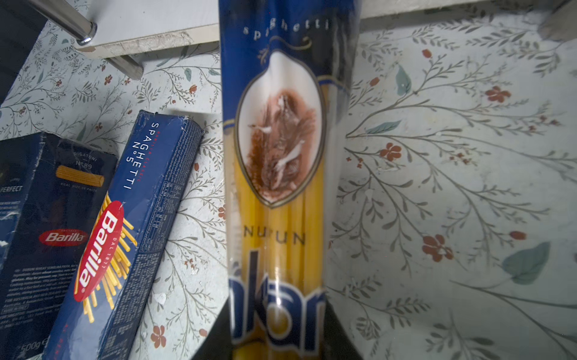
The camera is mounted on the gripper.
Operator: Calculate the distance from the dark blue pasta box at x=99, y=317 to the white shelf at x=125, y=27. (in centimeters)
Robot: 27.2 cm
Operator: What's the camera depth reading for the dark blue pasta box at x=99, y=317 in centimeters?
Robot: 17.0 cm
